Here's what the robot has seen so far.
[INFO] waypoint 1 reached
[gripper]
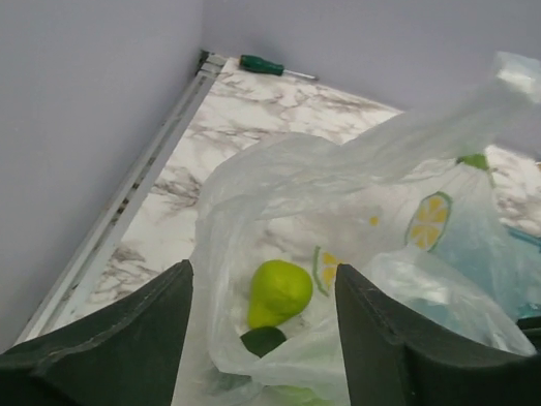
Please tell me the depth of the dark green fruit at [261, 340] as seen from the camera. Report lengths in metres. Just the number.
0.424
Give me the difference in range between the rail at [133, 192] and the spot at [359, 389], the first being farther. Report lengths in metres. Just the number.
0.483
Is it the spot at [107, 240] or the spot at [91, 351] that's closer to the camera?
spot at [91, 351]
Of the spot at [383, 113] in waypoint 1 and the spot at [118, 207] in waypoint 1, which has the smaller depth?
spot at [118, 207] in waypoint 1
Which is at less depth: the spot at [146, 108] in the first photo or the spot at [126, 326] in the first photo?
spot at [126, 326] in the first photo
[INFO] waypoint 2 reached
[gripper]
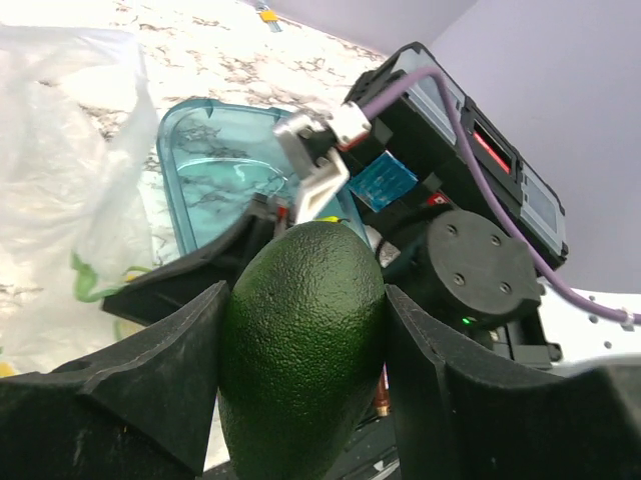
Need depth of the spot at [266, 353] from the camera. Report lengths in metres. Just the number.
0.112
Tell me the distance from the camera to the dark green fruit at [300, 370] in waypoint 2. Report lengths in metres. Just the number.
0.111
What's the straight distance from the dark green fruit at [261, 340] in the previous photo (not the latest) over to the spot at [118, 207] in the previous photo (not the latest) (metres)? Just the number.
0.285
